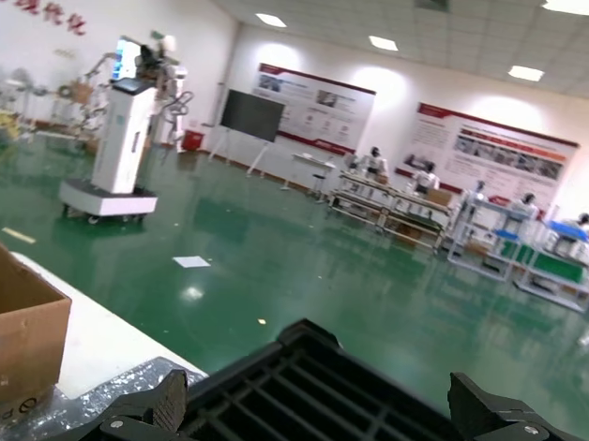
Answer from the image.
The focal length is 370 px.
Operator: How far does pixel 442,385 lie from the point of view of this shot, in centimetres? Digits only.
Robot: 229
Operator: distance camera pixel 98,228
(in centimetres) Digits only.
Robot: 288
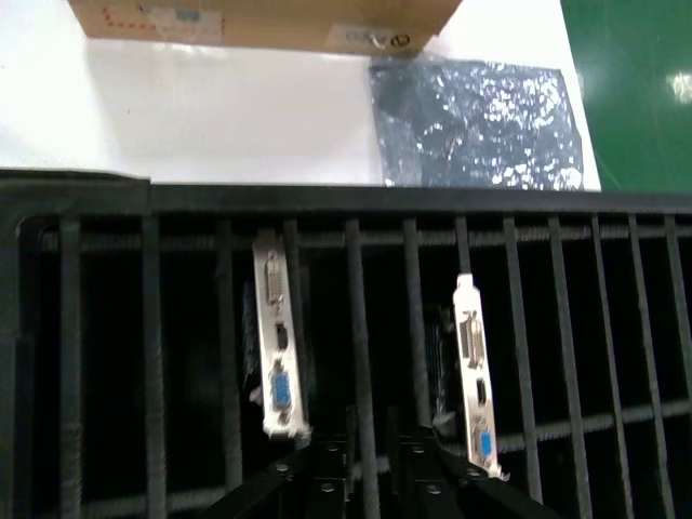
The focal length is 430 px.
Operator: How far does pixel 541,42 lie from the point of view of this shot, in centimetres? Digits only.
Robot: 47
Operator: distance camera pixel 142,251
(in centimetres) Digits only.
Robot: 23
